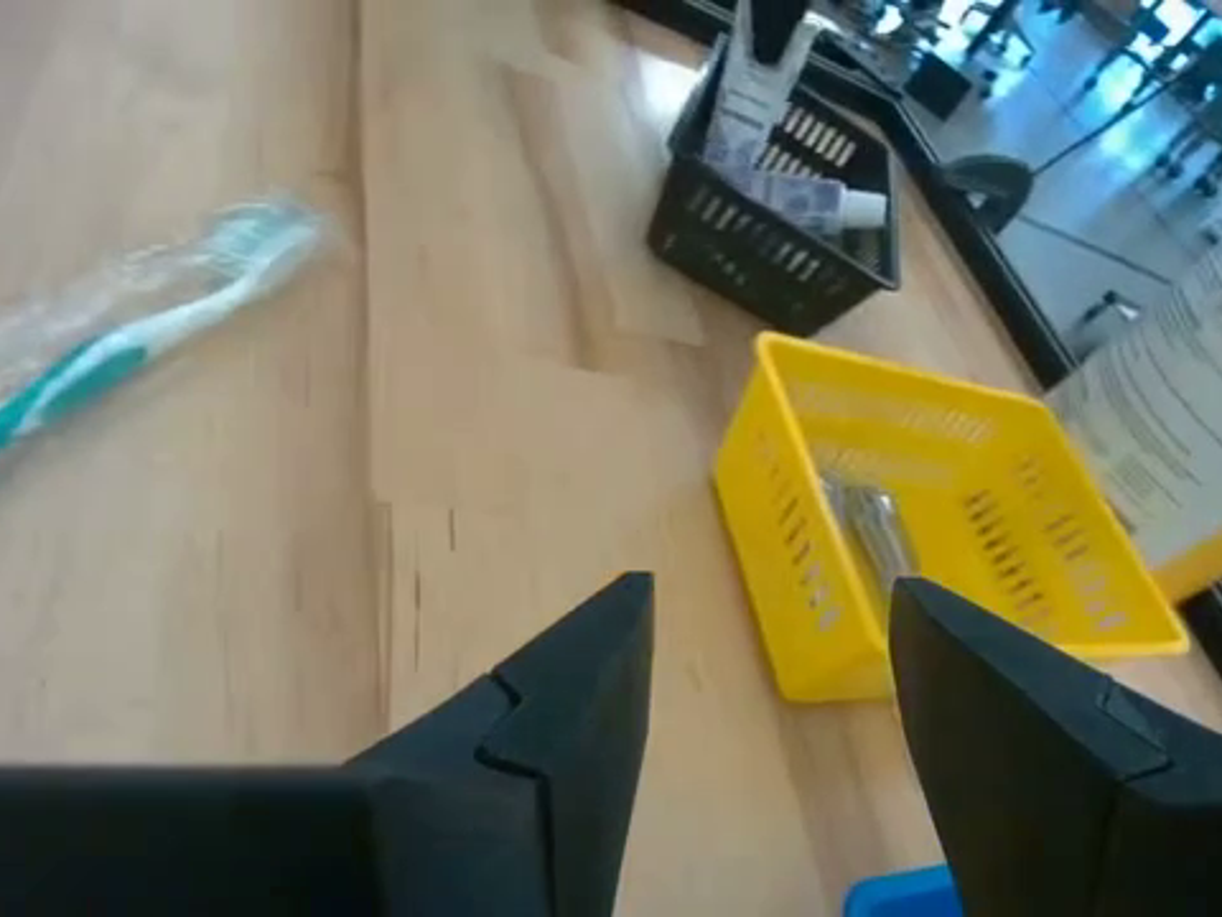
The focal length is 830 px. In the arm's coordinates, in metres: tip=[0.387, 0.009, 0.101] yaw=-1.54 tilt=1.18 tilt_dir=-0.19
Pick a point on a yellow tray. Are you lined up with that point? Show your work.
Yellow tray: pixel (1019, 543)
Spot straight below the gripper: (508, 868)
Error right in the image ≈ 0.183 m
Error up in the image ≈ 0.147 m
Image right, in the arm's axes = (cos(yaw), sin(yaw)) = (cos(-1.54), sin(-1.54)) = (0.031, -1.000)
Image up, in the arm's axes = (-sin(yaw), cos(yaw)) = (1.000, 0.031)
Move = error right × image right + error up × image up = 0.183 × (0.031, -1.000) + 0.147 × (1.000, 0.031) = (0.153, -0.178) m
New position = tip + move = (0.387, 0.009) + (0.153, -0.178) = (0.540, -0.169) m
Length of the move = √(0.153² + (-0.178)²) = 0.235 m
Lined up (within 0.02 m)? 0.235 ≥ 0.02, so no
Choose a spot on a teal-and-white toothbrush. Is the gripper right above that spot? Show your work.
Teal-and-white toothbrush: pixel (263, 240)
Spot straight below the gripper: (508, 868)
Error right in the image ≈ -0.108 m
Error up in the image ≈ 0.154 m
Image right, in the arm's axes = (cos(yaw), sin(yaw)) = (cos(-1.54), sin(-1.54)) = (0.031, -1.000)
Image up, in the arm's axes = (-sin(yaw), cos(yaw)) = (1.000, 0.031)
Move = error right × image right + error up × image up = -0.108 × (0.031, -1.000) + 0.154 × (1.000, 0.031) = (0.151, 0.113) m
New position = tip + move = (0.387, 0.009) + (0.151, 0.113) = (0.538, 0.122) m
Length of the move = √(0.151² + 0.113²) = 0.189 m
Lined up (within 0.02 m)? 0.189 ≥ 0.02, so no
